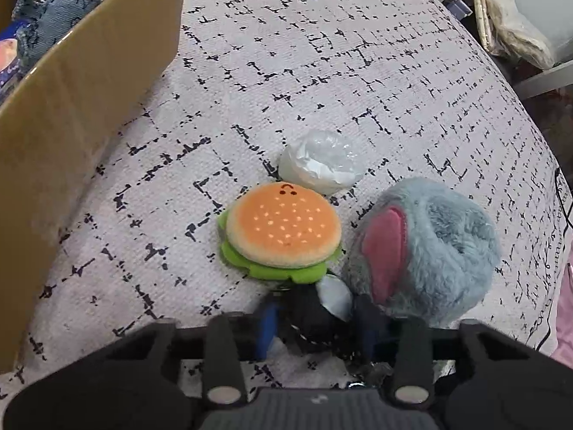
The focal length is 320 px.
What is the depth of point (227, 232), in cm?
15.0
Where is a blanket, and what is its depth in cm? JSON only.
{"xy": [365, 67], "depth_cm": 26.5}
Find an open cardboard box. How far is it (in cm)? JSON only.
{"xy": [76, 101], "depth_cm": 8.3}
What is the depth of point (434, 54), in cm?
35.2
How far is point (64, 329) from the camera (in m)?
0.110
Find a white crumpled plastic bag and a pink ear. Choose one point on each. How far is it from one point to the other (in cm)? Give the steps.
White crumpled plastic bag: pixel (317, 162), depth ≈ 16.4 cm
Pink ear: pixel (386, 254), depth ≈ 15.8 cm
Offset in the image plane ≈ 5.8 cm
Depth offset = 16.4 − 15.8 = 0.6 cm
Distance = √(offset in the image plane² + depth offset²) = √(5.8² + 0.6²) = 5.8 cm
